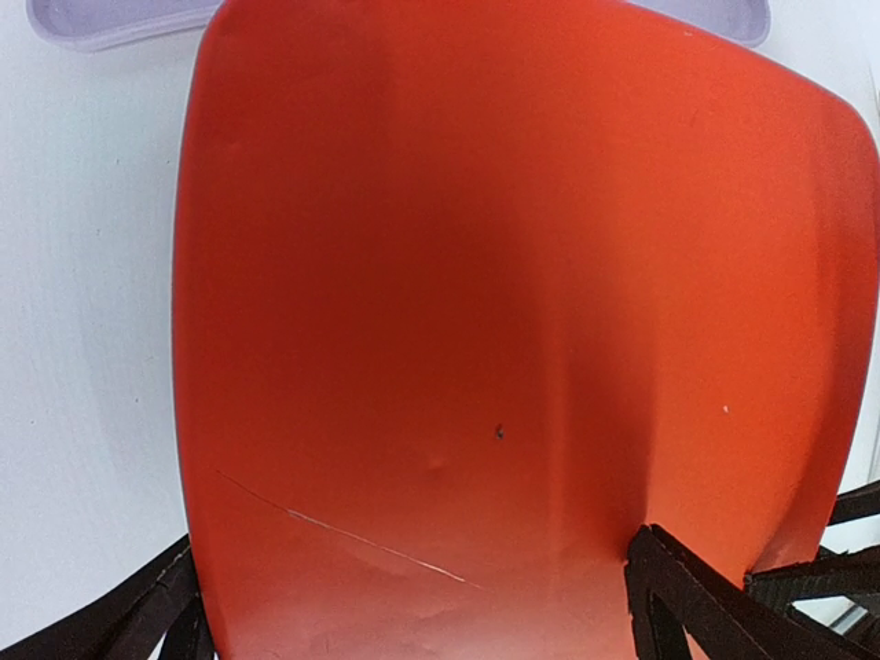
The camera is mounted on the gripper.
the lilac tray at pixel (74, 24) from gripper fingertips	20.1 centimetres
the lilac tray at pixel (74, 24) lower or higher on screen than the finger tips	higher
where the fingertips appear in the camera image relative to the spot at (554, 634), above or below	above
